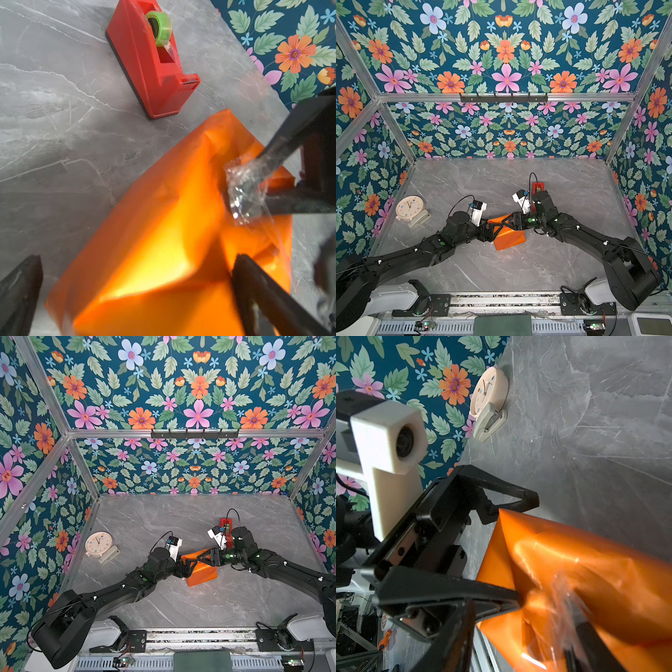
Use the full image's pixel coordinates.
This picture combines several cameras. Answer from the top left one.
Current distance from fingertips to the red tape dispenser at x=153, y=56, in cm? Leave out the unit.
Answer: 23.5
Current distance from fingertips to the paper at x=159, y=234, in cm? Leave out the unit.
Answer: 1.9
